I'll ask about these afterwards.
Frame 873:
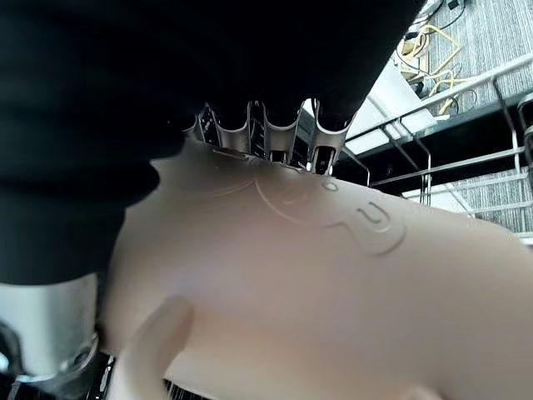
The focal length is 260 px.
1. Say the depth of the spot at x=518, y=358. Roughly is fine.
6 cm.
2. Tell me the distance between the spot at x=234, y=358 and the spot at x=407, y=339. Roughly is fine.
4 cm.
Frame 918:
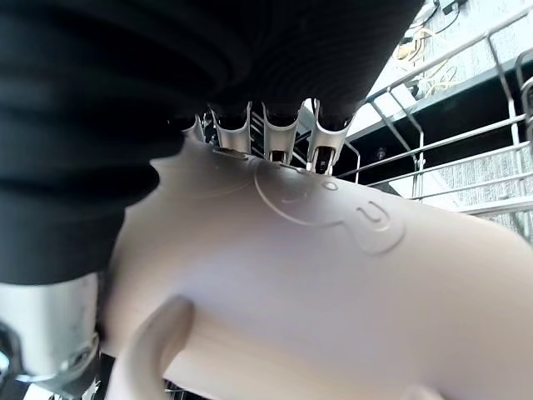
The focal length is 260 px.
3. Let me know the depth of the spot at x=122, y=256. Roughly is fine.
8 cm.
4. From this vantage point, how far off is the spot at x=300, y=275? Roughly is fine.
7 cm.
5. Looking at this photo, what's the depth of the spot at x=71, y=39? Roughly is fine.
4 cm.
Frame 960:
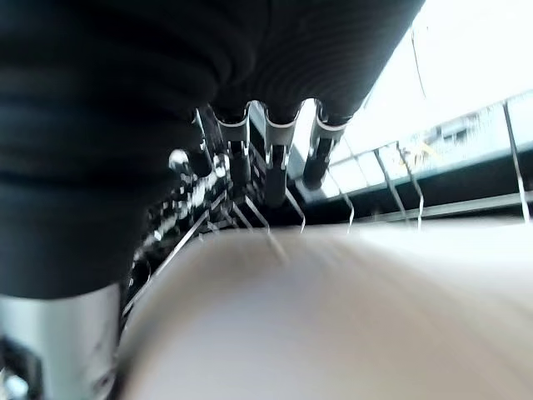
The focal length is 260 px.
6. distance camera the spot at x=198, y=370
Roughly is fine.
10 cm.
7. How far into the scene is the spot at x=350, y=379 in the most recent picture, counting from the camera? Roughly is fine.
9 cm.
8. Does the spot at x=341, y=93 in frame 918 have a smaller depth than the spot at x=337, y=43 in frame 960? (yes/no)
No.
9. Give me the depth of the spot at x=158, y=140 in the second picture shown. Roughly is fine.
5 cm.
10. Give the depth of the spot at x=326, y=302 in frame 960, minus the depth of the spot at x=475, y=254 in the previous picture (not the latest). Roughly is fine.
5 cm.
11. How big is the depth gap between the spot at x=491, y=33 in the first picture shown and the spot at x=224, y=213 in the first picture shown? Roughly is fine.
73 cm.
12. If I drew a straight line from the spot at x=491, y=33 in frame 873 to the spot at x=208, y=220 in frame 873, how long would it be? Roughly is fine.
121 cm.
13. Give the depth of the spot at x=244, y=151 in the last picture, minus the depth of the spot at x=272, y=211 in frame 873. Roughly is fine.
5 cm.
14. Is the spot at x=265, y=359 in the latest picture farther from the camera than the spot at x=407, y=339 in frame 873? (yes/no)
Yes.
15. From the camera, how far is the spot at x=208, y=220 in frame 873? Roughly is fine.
8 cm.
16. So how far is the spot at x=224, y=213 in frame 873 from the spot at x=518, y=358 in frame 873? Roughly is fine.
8 cm.
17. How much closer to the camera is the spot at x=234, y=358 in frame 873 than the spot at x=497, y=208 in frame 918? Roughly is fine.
8 cm.
